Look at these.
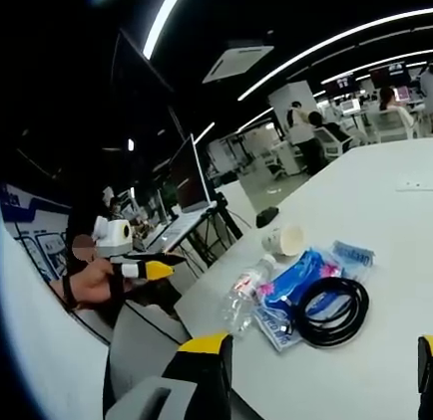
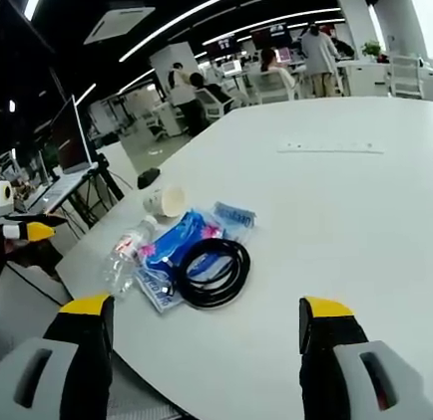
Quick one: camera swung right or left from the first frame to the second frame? Right.
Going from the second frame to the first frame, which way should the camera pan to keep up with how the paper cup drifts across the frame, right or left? Right.
